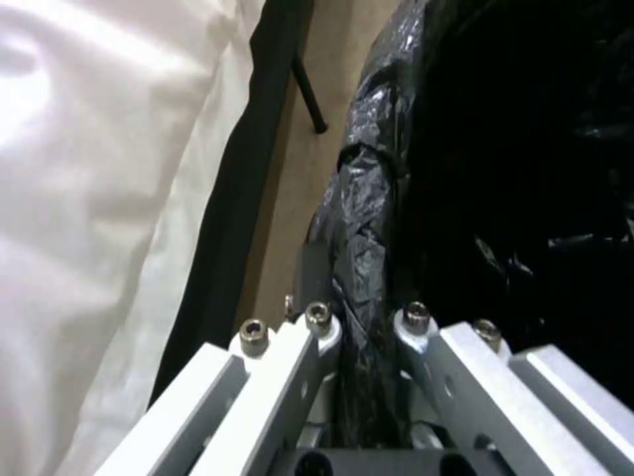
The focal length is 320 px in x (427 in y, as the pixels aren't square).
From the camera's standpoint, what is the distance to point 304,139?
2.585ft

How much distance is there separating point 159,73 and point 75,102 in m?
0.062

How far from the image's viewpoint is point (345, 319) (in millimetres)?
97

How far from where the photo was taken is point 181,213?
0.801 feet

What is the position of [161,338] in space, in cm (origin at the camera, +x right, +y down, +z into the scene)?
(-10.7, 5.2, 22.4)

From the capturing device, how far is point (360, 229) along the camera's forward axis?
102 mm

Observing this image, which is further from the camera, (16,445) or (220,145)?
(220,145)

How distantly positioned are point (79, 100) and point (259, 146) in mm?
275

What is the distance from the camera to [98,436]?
0.593 ft

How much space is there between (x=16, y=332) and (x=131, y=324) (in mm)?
64

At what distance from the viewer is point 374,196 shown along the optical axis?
4.15 inches

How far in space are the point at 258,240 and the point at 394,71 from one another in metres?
0.592

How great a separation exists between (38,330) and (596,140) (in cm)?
29.4

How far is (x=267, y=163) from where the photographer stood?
452 millimetres

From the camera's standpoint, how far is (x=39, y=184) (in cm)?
14.9

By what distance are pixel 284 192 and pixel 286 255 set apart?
13.4cm

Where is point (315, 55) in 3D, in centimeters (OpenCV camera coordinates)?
(-0.3, -40.4, 95.4)

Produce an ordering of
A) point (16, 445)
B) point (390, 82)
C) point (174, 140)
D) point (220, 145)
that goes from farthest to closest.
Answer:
point (220, 145) > point (174, 140) > point (16, 445) > point (390, 82)

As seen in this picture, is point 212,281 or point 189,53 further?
point 212,281

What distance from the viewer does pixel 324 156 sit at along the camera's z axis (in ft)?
2.396

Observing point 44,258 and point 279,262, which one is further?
point 279,262

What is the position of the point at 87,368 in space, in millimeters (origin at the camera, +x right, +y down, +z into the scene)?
(-124, 53, 175)

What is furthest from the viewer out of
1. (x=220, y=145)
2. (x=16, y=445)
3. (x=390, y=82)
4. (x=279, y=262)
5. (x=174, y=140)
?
(x=279, y=262)
